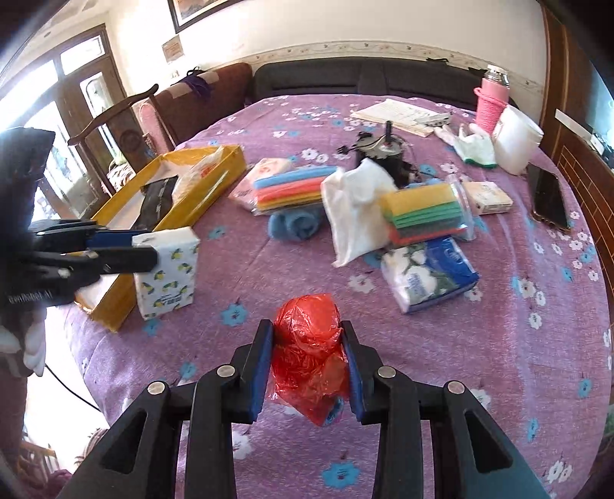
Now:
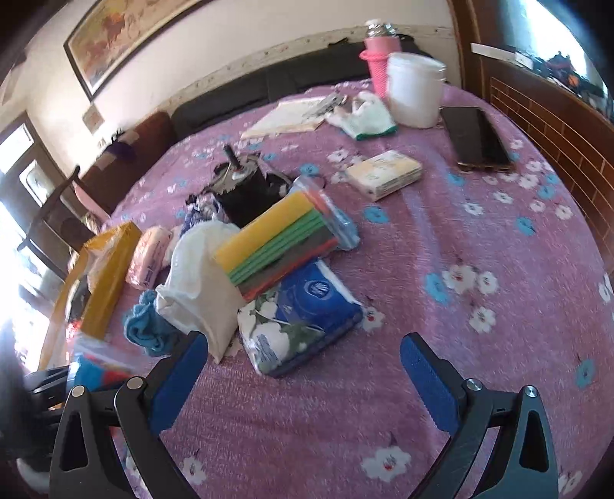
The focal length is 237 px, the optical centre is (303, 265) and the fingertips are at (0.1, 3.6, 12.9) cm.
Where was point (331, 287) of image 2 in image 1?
[461, 258]
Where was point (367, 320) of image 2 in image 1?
[472, 293]
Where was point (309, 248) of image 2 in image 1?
[449, 226]
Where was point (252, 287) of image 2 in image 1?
[407, 236]
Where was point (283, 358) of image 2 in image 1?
[429, 295]
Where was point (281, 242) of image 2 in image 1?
[434, 213]
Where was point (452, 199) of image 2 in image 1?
[528, 235]
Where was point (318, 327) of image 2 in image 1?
[454, 282]
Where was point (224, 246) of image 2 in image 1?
[393, 196]
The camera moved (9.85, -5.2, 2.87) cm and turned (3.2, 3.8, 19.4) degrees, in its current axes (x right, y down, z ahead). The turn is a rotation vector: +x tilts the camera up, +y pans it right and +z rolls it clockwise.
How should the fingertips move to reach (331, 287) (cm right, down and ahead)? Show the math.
In image 1: (461, 258)
Lens distortion: too large to triangulate
Depth by eye: about 14.7 cm
Right of the camera = (x - centre x) * depth / focal length = (331 - 303) * 14.7 / 237 = 1.7 cm
Down from the camera = (y - centre y) * depth / focal length = (287 - 265) * 14.7 / 237 = 1.4 cm
From the fingertips = (right, down, depth) - fingertips = (1.7, 1.4, 14.7) - (0.1, 3.6, 12.9) = (1.6, -2.2, 1.8) cm
Is that point where the fingertips would close? no
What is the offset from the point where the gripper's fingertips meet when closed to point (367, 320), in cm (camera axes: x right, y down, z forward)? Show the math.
In image 1: (472, 293)
Lens distortion: too large to triangulate
Depth by eye: about 15.2 cm
Right of the camera: about 4.3 cm
Down from the camera: about 3.7 cm
From the fingertips = (right, down, depth) - fingertips = (4.3, 3.7, 15.2) - (0.1, 3.6, 12.9) = (4.2, 0.1, 2.3) cm
Is that point where the fingertips would close? no
